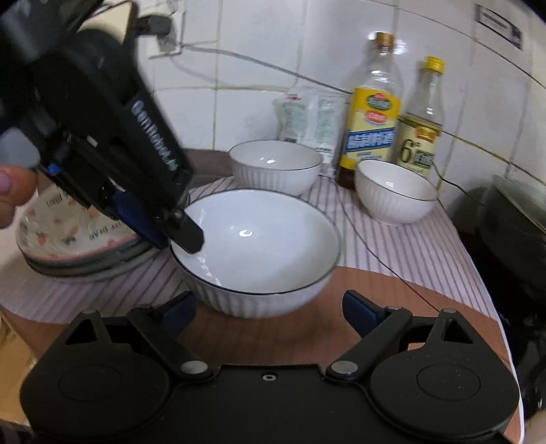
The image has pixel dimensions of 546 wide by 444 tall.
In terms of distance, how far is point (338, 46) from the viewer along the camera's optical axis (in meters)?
0.301

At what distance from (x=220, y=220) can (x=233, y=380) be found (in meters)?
0.168

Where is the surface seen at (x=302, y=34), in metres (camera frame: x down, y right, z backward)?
(-0.313, 0.054, -0.303)

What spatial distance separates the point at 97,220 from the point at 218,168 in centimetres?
22.4

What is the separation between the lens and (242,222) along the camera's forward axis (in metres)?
0.214

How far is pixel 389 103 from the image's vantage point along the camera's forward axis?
28.1cm

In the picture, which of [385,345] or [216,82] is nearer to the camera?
[385,345]

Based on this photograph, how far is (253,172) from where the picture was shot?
282mm

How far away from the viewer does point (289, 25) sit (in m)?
0.298

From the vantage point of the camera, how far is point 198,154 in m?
0.449

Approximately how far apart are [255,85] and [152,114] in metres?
0.366

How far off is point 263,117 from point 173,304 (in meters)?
0.380

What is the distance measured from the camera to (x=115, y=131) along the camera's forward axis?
0.069 metres

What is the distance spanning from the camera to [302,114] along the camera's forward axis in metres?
0.362

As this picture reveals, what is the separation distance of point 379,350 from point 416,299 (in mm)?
177

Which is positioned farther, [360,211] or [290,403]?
[360,211]

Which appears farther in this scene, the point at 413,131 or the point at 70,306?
the point at 413,131

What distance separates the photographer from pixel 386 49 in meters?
0.249

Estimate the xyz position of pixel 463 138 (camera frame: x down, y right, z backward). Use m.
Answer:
(-0.164, 0.335, -0.314)

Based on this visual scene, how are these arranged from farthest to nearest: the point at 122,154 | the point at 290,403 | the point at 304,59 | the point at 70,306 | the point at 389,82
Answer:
the point at 304,59
the point at 389,82
the point at 70,306
the point at 122,154
the point at 290,403

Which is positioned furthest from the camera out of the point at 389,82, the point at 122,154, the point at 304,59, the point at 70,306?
the point at 304,59

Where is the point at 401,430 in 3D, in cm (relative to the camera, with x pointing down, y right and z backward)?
(3.8, 2.6, -3.3)

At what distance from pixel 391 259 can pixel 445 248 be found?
10.1 cm
